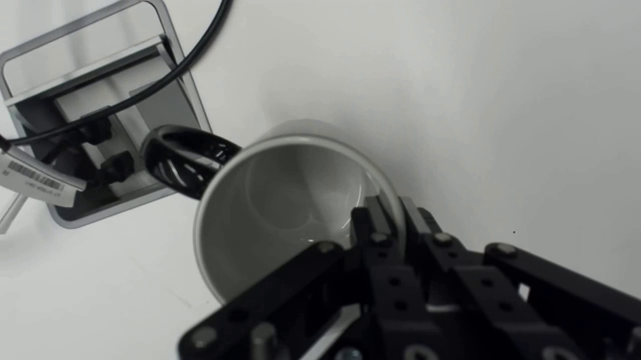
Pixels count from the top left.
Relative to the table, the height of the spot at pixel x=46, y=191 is 4 centimeters.
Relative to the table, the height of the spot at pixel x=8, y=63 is 0 centimeters.
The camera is 29 centimeters above the table.
